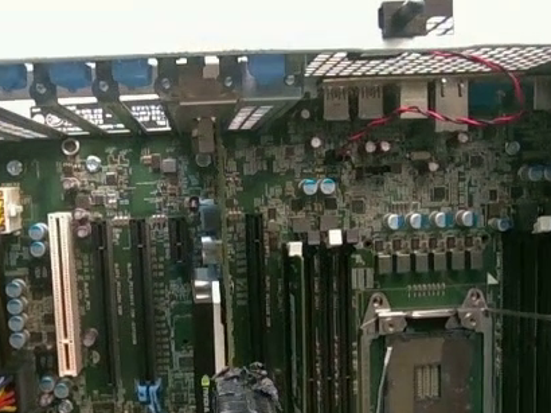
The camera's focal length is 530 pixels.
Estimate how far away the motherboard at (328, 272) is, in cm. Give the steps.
Physical size ~ 28.4 cm
Opposite edges: (6, 276), (520, 271)
Size in pixels = sqrt((520 - 6)**2 + (276 - 271)**2) = 514 px
Depth = focal length * physical size / size in pixels = 530 * 28.4 / 514 = 29.3 cm
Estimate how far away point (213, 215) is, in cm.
23.5
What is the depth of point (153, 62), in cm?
17.1
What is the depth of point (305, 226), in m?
0.286
